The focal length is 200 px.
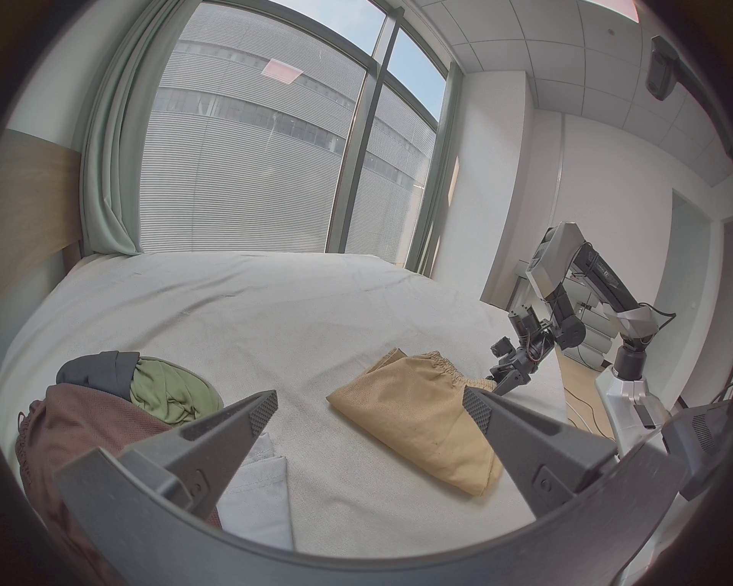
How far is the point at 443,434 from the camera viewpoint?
0.712ft

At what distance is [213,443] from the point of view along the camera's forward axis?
0.043 m

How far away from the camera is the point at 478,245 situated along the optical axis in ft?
5.997

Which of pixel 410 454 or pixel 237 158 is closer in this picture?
pixel 410 454

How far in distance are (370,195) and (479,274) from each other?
4.334 ft

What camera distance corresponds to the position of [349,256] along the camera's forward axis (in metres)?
1.458

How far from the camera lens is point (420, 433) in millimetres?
216

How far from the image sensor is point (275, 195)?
111.5 centimetres

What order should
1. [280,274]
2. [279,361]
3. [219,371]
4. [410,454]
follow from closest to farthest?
1. [410,454]
2. [219,371]
3. [279,361]
4. [280,274]

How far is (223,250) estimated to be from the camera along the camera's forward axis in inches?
39.21

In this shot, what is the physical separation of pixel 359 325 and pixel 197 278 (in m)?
0.553

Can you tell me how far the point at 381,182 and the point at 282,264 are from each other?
1.205 meters

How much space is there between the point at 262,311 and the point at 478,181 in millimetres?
2251

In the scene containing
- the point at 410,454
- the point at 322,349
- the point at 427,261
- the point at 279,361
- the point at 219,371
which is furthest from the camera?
the point at 427,261

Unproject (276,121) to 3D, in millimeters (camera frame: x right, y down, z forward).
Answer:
(-552, -1059, 910)

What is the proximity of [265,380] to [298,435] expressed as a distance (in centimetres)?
10.9

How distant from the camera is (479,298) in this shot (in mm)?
1861

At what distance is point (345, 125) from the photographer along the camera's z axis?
47.98 inches

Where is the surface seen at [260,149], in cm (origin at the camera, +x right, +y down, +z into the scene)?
(-63.0, -85.9, 92.9)

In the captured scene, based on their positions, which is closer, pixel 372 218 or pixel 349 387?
pixel 349 387

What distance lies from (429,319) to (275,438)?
570mm

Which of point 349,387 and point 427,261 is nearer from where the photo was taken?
point 349,387

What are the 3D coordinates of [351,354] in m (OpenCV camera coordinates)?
(-0.031, 0.126, 0.398)
